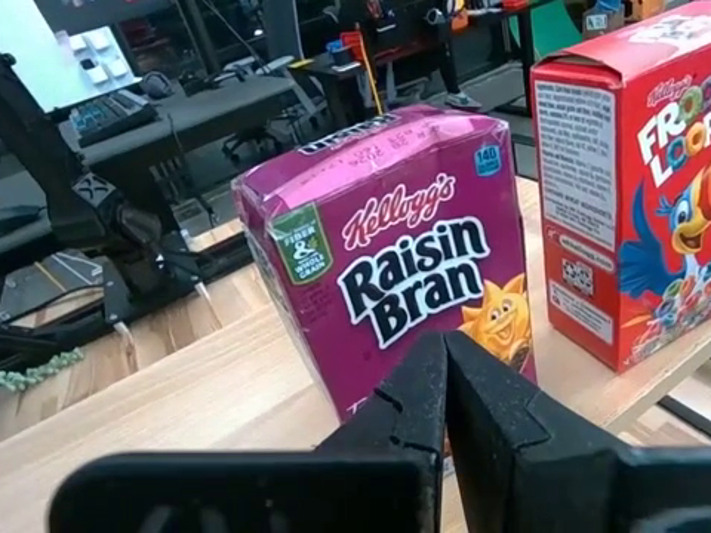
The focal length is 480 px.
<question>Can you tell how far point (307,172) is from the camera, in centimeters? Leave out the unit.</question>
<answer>12.3</answer>
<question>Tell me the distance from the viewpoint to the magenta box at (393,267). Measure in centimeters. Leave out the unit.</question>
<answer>13.1</answer>
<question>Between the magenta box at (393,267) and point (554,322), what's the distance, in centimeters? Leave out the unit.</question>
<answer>12.3</answer>
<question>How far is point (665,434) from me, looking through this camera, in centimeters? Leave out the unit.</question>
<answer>31.0</answer>
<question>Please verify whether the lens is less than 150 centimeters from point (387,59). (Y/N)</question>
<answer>N</answer>
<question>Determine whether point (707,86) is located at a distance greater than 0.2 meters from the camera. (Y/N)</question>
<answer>N</answer>
